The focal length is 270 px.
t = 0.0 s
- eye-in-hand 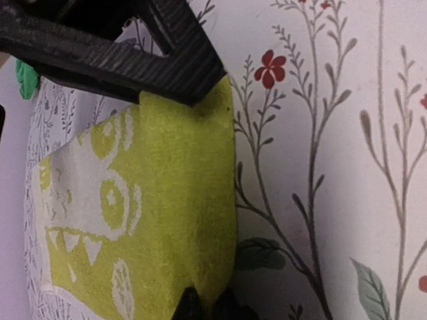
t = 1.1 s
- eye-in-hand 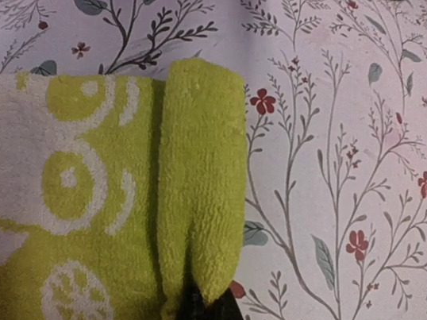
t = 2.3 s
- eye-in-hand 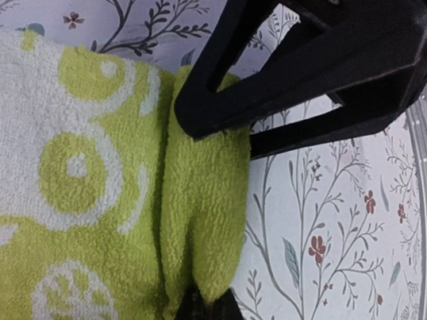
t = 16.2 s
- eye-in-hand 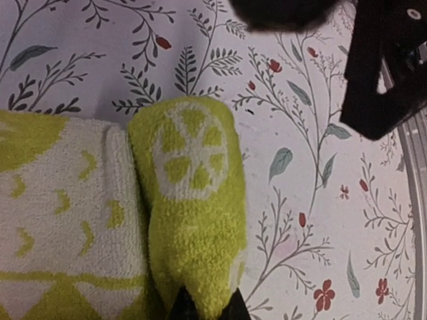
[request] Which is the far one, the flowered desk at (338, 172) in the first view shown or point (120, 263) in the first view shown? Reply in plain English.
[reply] I'd go with point (120, 263) in the first view shown.
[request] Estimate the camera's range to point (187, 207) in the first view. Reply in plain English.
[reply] It's about 0.088 m away.
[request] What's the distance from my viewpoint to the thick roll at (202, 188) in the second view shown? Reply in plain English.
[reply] Maybe 0.090 m.
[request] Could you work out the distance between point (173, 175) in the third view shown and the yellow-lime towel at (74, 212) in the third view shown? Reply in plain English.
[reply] Roughly 0.036 m in a straight line.
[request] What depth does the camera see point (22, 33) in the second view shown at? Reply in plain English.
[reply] Roughly 0.124 m from the viewpoint.
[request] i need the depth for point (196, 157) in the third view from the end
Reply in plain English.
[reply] I'd say 0.092 m.
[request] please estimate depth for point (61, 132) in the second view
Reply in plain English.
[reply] Estimated at 0.091 m.
